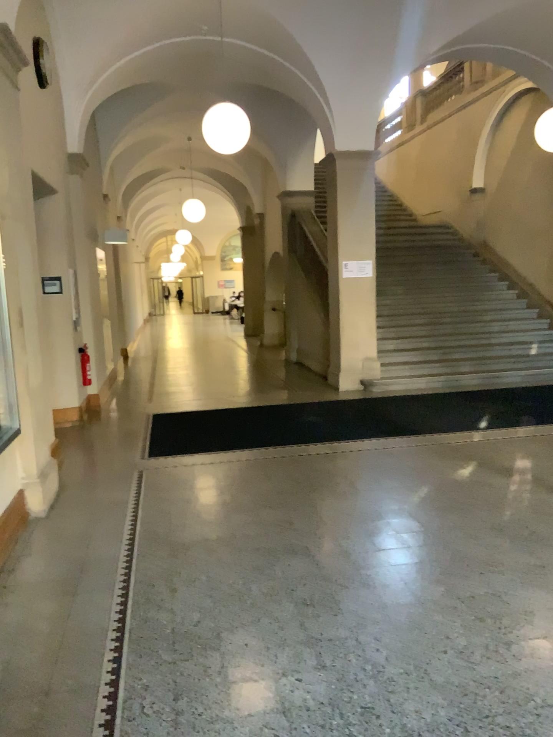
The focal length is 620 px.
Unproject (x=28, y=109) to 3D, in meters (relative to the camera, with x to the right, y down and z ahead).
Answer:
(-1.76, -1.80, 4.41)

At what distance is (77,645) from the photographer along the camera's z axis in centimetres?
273

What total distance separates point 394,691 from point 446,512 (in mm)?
1883

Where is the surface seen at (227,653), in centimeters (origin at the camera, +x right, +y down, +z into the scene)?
(-20, 125, 262)

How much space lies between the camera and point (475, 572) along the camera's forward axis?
326 cm

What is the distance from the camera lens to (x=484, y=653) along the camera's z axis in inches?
101

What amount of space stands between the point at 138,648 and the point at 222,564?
0.83 meters

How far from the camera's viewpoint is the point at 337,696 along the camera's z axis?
2.34 metres

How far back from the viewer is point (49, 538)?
12.8 ft

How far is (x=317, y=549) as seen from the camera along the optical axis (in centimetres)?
361

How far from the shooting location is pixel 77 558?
11.8 ft

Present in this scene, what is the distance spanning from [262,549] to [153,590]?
2.36 feet

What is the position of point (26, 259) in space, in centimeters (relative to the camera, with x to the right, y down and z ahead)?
(-172, -70, 425)

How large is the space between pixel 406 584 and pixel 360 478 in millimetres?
1792

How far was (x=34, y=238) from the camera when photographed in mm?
4492

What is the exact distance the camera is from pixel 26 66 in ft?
14.4

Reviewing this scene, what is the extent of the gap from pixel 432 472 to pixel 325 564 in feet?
6.04
